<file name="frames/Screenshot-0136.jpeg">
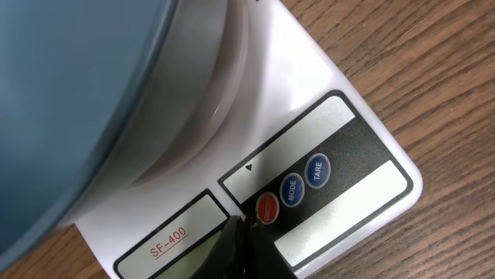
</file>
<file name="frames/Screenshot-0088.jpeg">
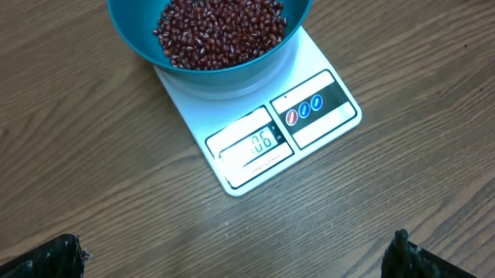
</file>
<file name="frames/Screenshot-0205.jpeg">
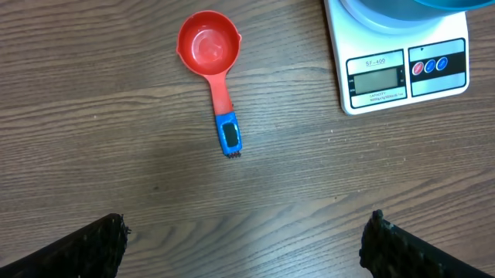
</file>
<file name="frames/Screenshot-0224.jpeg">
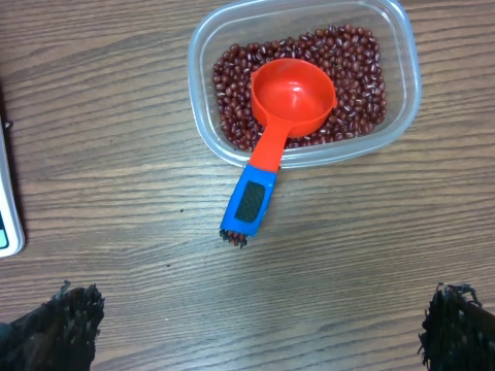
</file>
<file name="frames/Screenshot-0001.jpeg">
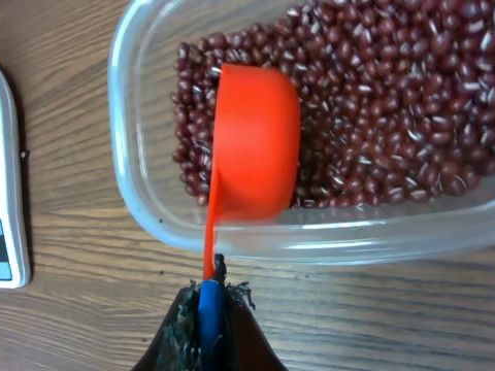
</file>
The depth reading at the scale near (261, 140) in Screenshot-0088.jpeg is 30.3 cm.
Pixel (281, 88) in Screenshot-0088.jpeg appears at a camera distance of 31.2 cm.
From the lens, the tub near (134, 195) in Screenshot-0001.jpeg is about 13.7 cm away.
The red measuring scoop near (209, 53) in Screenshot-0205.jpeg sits 28.0 cm from the camera.
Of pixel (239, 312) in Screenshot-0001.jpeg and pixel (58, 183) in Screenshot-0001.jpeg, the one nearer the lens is pixel (239, 312) in Screenshot-0001.jpeg.
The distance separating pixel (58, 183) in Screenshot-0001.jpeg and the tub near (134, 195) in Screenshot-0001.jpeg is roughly 17.0 cm.
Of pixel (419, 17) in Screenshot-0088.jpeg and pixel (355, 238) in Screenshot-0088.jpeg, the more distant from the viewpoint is pixel (419, 17) in Screenshot-0088.jpeg.
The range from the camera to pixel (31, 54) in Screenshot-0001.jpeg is 28.3 cm.
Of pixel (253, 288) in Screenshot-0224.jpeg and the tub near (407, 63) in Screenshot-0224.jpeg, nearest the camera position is the tub near (407, 63) in Screenshot-0224.jpeg.
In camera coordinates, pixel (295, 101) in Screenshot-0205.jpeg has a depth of 29.6 cm.
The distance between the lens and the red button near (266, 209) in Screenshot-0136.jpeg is 11.6 cm.
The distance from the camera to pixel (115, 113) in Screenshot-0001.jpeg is 14.1 cm.
